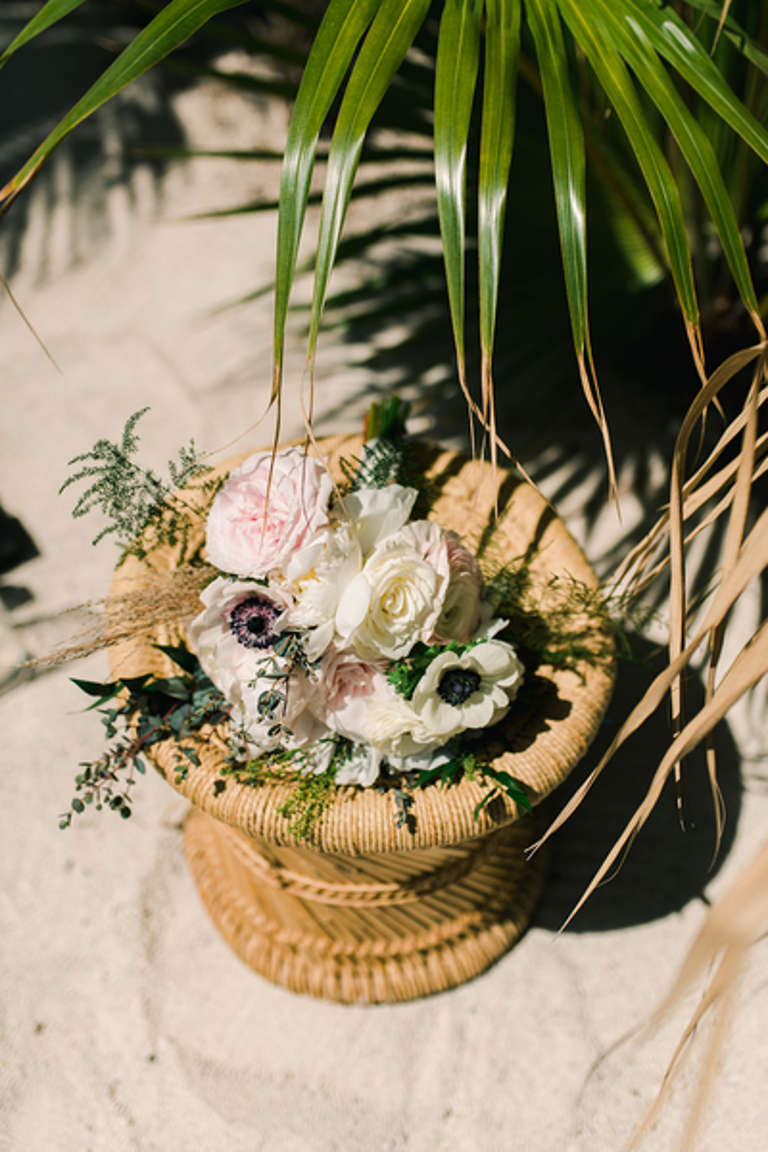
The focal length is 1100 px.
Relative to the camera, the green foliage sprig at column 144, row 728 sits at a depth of 33.1 inches.
